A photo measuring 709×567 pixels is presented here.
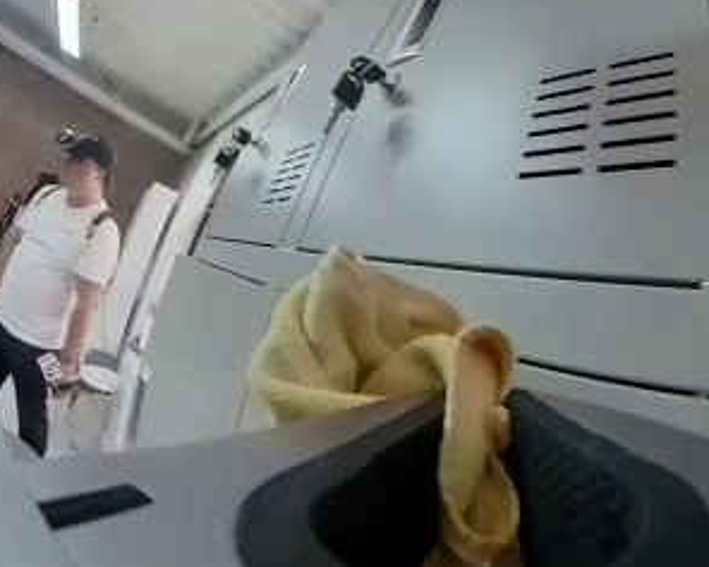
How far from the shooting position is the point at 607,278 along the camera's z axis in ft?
0.32

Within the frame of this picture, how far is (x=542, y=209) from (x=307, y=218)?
0.632 feet

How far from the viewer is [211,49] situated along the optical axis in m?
2.82

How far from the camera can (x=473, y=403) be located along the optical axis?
0.10 meters

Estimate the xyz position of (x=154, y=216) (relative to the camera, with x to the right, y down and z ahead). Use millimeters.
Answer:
(-2126, -623, 3836)

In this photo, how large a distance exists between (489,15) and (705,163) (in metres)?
0.19

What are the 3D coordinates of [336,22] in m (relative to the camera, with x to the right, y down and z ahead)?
(-0.052, -0.389, 0.482)

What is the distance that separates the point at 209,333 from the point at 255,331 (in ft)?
0.31

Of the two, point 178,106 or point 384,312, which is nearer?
point 384,312

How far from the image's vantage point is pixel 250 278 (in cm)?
33.1

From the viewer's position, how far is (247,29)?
2396mm

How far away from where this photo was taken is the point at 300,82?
468 millimetres

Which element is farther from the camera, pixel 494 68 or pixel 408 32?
pixel 408 32

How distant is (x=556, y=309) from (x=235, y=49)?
3388 millimetres

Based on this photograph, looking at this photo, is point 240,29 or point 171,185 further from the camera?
point 171,185

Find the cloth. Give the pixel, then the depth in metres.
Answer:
(374, 350), 0.123 metres

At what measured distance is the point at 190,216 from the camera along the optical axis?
3997 mm

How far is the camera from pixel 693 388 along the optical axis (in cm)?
7.0

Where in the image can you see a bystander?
[39,276]
